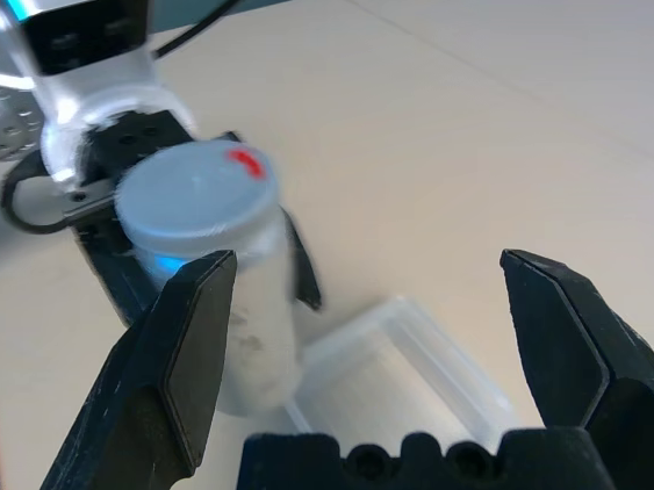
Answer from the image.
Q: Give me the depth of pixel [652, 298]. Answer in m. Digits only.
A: 0.338
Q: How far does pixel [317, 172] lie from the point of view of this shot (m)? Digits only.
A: 0.446
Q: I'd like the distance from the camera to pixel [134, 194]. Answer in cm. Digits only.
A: 13.6
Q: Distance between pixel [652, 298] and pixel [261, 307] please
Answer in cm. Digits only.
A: 32.3
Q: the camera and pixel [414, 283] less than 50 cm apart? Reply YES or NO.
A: YES
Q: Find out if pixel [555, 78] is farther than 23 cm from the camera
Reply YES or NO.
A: YES
